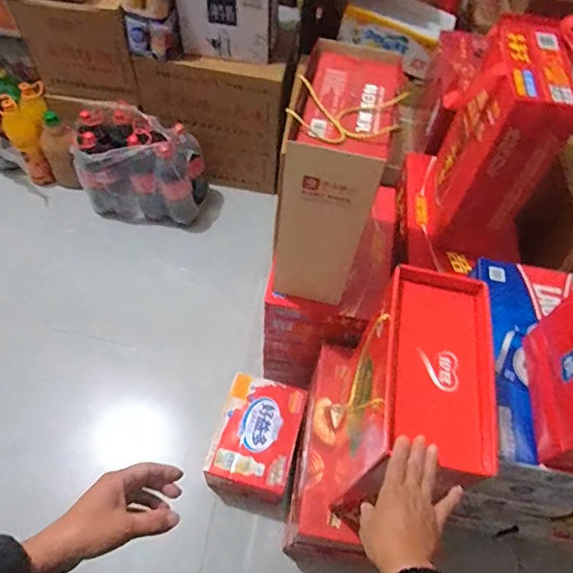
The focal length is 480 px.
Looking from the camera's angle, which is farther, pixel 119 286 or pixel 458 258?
pixel 119 286

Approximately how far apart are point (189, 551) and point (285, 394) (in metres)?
0.488

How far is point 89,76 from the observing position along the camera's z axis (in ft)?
5.122

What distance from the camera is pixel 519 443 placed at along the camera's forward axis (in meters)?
0.784

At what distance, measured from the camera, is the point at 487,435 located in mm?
605

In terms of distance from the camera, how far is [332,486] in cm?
94.4

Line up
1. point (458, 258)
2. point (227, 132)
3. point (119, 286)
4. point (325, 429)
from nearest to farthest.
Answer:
point (325, 429) → point (458, 258) → point (227, 132) → point (119, 286)

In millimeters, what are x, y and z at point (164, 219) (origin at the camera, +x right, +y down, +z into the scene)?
(-443, -243, 1746)

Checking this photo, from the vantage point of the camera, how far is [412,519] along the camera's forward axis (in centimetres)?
49.2

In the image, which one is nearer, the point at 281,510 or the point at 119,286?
the point at 281,510

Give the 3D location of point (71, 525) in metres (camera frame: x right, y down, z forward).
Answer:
(-0.189, 0.210, 0.423)

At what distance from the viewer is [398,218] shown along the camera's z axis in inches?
51.43

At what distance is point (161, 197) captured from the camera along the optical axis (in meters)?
1.678

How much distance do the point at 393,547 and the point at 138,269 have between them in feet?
5.328

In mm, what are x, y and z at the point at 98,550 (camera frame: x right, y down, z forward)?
(-165, 231, 422)

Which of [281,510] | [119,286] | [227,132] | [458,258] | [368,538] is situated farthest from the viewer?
[119,286]

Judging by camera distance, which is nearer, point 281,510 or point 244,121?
point 281,510

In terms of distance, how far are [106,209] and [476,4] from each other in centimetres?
210.4

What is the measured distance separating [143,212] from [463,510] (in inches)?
53.62

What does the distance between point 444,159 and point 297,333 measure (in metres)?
0.543

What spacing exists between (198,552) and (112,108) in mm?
1380

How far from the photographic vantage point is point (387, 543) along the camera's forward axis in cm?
47.5

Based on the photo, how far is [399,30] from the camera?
1621 mm
